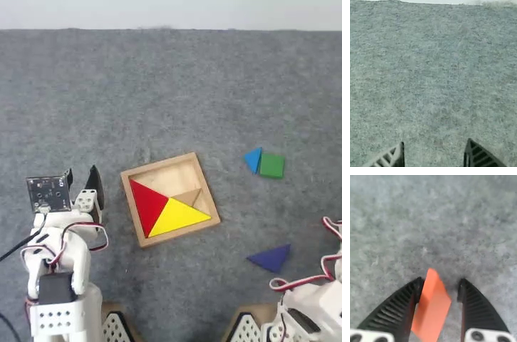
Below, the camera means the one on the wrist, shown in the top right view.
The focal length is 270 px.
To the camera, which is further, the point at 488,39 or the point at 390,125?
the point at 488,39

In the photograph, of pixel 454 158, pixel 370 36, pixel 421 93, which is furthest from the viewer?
pixel 370 36

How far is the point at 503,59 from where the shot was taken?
0.298 meters

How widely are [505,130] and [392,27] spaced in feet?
0.617

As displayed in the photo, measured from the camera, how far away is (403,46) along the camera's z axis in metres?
0.306

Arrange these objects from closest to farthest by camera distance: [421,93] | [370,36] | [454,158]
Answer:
[454,158] < [421,93] < [370,36]

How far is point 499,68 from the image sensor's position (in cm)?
28.4

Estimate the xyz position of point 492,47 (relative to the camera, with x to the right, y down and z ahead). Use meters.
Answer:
(0.067, -0.041, 0.314)

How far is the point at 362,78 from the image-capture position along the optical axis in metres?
0.265

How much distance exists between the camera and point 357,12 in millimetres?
353

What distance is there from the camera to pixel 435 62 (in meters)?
0.287

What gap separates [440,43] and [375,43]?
72 mm

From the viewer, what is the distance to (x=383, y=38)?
0.315 m

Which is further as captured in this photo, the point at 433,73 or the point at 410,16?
the point at 410,16

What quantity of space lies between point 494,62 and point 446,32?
0.074 metres

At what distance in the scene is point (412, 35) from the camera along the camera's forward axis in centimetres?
32.3

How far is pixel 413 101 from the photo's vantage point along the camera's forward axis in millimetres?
244

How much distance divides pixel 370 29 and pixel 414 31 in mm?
52

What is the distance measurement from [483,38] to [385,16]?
0.126 metres

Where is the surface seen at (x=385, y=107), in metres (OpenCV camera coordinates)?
(-0.042, 0.021, 0.238)

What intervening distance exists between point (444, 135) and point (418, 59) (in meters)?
0.103

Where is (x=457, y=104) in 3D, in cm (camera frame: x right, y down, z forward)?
(2.2, 1.9, 24.3)

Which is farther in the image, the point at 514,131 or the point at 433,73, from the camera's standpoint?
the point at 433,73
